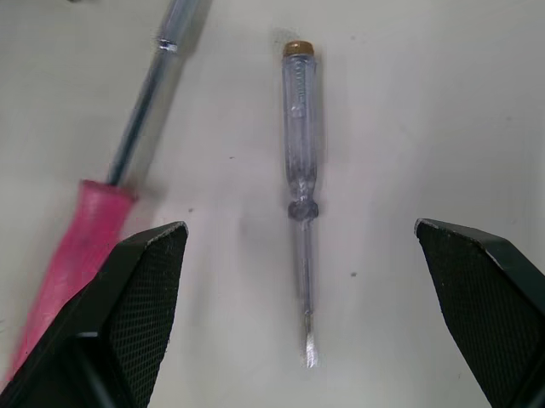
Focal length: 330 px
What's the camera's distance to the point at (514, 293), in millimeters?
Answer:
Somewhere near 62 mm.
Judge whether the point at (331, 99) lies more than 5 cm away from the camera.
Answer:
Yep.
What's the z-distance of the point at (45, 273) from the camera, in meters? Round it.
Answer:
I'd say 0.12 m.
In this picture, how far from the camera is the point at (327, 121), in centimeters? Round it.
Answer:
It's about 13 cm away.
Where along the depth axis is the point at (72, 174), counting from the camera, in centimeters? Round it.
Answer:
Roughly 12 cm from the viewpoint.
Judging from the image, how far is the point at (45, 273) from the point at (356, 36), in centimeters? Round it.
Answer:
Best guess: 15 cm.
